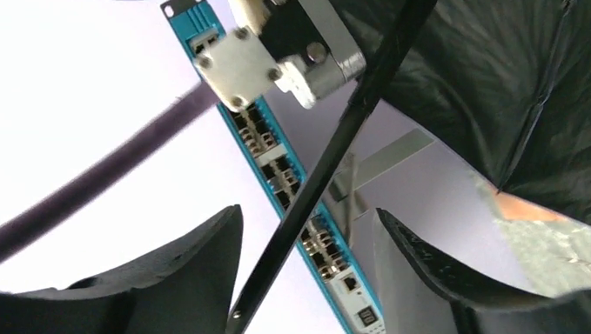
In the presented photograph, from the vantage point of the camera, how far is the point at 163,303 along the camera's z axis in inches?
3.01

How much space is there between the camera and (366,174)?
0.462 meters

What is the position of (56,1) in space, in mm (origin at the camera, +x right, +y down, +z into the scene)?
(-402, -279, 662)

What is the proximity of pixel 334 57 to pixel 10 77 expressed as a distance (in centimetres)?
72.1

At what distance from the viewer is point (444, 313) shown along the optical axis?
6.0 centimetres

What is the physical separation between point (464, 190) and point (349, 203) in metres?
0.359

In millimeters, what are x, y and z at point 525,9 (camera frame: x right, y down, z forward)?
(239, -164, 372)

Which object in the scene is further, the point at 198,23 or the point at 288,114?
the point at 288,114

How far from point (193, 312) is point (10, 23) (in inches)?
30.17

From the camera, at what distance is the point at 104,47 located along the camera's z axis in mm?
659

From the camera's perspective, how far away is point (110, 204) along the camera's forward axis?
0.631 metres

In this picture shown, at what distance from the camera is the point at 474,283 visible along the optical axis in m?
0.073

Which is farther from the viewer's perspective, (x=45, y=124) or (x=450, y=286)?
(x=45, y=124)

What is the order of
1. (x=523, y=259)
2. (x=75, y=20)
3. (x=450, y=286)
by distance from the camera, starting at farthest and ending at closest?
(x=75, y=20) → (x=523, y=259) → (x=450, y=286)

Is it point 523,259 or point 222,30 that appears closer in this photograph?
point 222,30

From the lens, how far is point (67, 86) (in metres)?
0.648

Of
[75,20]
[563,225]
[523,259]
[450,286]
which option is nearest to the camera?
[450,286]

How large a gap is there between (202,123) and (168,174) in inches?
4.04

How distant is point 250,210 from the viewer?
639 mm

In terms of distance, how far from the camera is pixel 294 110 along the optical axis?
2.035ft

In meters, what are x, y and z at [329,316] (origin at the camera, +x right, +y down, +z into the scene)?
(0.058, 0.250, 0.621)

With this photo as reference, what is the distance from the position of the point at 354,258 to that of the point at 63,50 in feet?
1.984

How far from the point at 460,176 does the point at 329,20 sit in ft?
2.056
